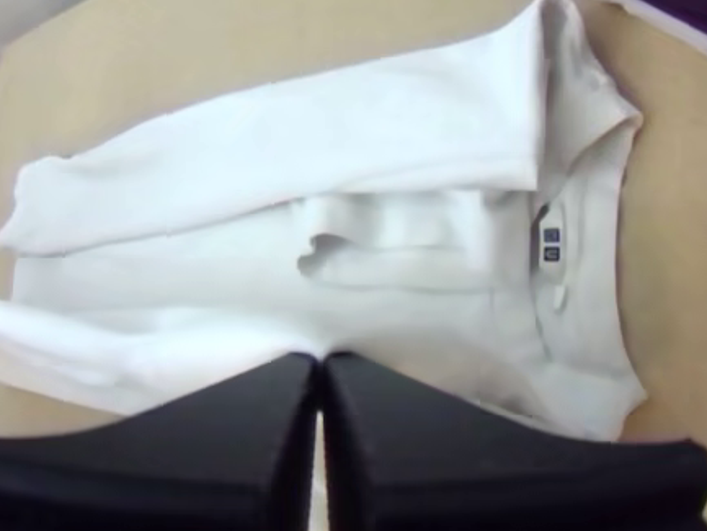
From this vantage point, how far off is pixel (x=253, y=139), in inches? 14.8 inches
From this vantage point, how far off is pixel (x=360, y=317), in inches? 12.4 inches
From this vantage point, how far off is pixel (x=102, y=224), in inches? 18.9 inches
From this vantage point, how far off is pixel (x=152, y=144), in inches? 17.6 inches
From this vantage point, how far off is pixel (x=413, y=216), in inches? 12.1 inches
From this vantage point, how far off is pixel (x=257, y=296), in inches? 14.6 inches
